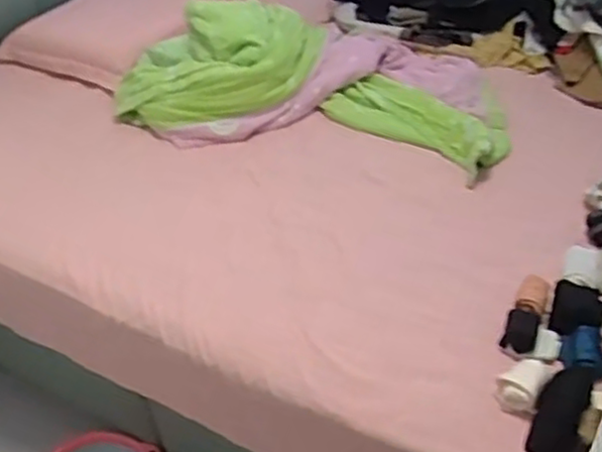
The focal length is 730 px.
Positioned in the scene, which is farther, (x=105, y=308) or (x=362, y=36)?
(x=362, y=36)

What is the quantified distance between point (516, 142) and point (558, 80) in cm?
30.3

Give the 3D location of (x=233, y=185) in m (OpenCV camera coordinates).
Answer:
(-0.144, -0.087, 1.575)

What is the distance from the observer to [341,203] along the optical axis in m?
1.536

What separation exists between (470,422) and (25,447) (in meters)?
1.275

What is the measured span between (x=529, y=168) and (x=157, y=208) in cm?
78.4

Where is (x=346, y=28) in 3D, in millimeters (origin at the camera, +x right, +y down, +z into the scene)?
(129, -559, 2072)

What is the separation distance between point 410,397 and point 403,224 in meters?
0.406

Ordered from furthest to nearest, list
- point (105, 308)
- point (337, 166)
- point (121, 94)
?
1. point (121, 94)
2. point (337, 166)
3. point (105, 308)

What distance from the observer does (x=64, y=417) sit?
1.895 metres

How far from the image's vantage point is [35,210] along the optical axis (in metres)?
1.557

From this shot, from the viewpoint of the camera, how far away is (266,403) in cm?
120.0

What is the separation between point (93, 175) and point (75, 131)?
0.758 ft

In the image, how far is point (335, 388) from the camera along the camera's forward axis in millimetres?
1153

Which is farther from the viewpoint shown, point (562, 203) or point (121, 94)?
point (121, 94)

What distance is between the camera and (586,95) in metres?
1.694

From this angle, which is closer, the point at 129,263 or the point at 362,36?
the point at 129,263

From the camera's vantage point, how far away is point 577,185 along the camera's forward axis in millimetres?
1475

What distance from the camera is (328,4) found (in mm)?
2163

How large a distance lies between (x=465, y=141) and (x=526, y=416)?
2.220 feet

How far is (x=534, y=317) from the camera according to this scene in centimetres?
116.1

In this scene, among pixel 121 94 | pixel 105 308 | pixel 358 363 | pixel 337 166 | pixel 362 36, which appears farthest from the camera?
pixel 362 36

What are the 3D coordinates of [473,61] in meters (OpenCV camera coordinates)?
(0.446, -0.427, 1.873)
